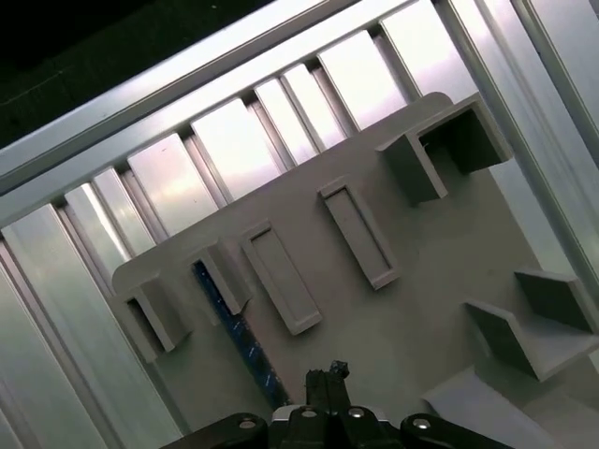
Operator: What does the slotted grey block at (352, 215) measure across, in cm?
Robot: 1.8 cm.
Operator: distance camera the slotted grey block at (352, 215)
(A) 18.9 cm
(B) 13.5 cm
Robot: (A)
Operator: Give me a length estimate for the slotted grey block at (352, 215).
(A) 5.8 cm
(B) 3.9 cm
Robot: (A)
